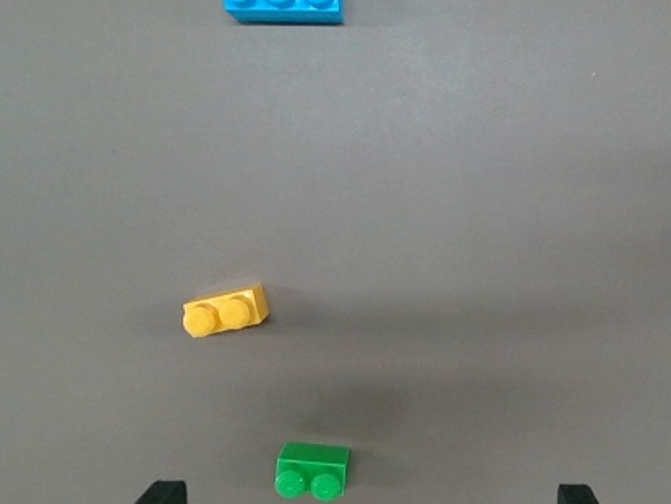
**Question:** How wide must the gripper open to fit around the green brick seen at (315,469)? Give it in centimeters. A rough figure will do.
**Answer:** Roughly 6 cm.

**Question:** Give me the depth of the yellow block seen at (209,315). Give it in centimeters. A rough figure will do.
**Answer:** Its depth is about 53 cm.

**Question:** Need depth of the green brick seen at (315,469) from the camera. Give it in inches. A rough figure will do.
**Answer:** That's 22 in.

